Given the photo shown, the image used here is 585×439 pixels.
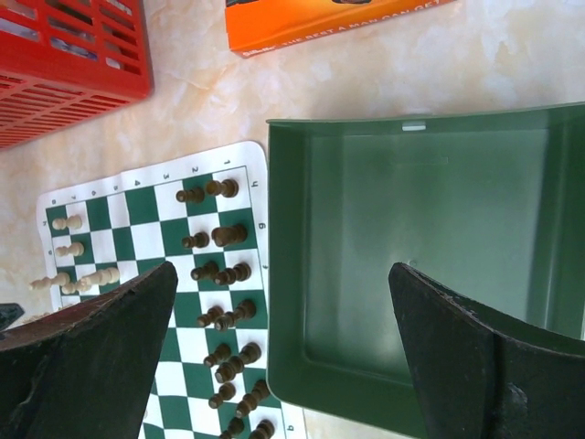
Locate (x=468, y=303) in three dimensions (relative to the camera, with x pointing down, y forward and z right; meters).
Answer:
(0.023, 0.101, 0.050)

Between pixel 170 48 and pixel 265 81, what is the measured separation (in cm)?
11.4

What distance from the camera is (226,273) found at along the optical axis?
29.8 centimetres

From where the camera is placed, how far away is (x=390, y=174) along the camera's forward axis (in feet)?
0.876

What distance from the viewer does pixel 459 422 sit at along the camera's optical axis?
0.091 meters

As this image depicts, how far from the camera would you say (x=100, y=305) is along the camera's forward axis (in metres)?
0.094

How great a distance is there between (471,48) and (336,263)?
180mm

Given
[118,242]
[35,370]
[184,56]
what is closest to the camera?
[35,370]

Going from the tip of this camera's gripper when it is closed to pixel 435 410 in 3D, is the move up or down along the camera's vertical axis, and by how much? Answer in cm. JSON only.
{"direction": "down", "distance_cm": 3.5}

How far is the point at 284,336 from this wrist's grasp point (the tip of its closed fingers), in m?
0.144

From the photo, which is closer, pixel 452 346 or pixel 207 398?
pixel 452 346

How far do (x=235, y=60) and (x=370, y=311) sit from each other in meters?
0.243

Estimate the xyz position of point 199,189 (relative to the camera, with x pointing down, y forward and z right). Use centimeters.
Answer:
(-3.1, 33.7, -8.7)

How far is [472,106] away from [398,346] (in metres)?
0.182

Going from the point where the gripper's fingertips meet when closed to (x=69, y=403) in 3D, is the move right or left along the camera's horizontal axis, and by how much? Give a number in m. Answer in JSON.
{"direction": "left", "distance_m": 0.044}

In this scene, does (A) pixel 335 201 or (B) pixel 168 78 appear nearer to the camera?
(A) pixel 335 201

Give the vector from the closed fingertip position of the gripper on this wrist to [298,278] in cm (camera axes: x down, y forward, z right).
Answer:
(2.6, 14.6, 0.9)

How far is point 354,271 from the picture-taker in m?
0.285

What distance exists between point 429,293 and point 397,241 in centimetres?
16.3

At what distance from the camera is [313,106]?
0.948ft

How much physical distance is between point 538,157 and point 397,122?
10.0cm

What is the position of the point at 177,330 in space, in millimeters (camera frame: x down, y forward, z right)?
(111, 367, -118)

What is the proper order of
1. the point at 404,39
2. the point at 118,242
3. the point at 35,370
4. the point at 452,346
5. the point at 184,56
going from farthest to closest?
1. the point at 118,242
2. the point at 184,56
3. the point at 404,39
4. the point at 452,346
5. the point at 35,370

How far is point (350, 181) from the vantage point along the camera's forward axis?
281mm

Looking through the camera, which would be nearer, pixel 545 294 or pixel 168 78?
pixel 545 294

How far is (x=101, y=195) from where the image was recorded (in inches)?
15.73

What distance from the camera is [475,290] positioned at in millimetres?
249
